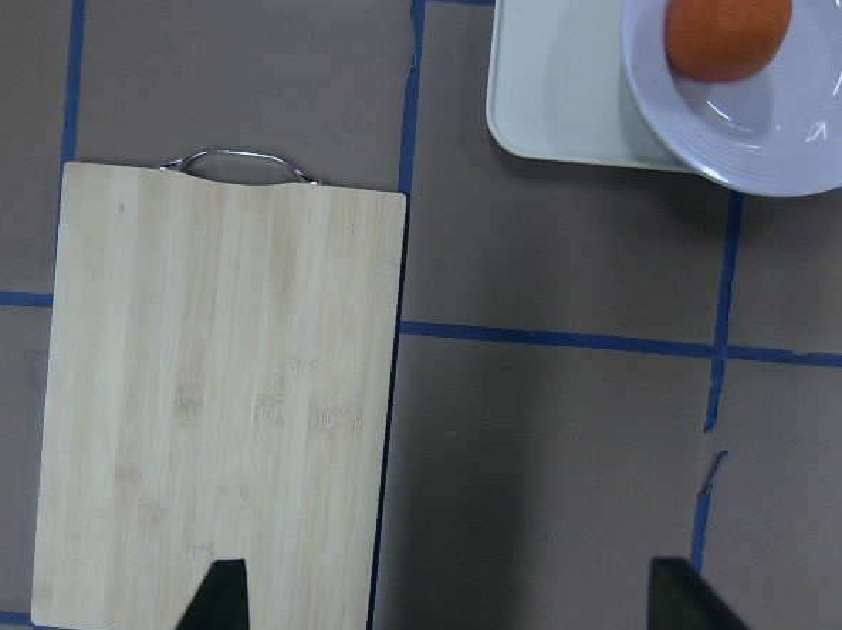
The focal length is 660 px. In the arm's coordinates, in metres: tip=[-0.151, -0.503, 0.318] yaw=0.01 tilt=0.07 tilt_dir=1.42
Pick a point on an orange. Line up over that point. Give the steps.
Orange: at (720, 39)
Where the gripper would land: (404, 400)
Offset right in the picture ≈ 0.197 m
Offset up in the picture ≈ 0.233 m
Picture right, in the arm's axes = (cos(yaw), sin(yaw)) = (cos(0.01), sin(0.01)) = (1.000, 0.010)
Picture up, in the arm's axes = (-sin(yaw), cos(yaw)) = (-0.010, 1.000)
Move = offset right × picture right + offset up × picture up = 0.197 × (1.000, 0.010) + 0.233 × (-0.010, 1.000) = (0.195, 0.235) m
Target = tip + move = (-0.151, -0.503) + (0.195, 0.235) = (0.044, -0.268) m
Length of the move = √(0.195² + 0.235²) = 0.305 m
Lined up already (within 0.02 m)? 0.305 ≥ 0.02, so no
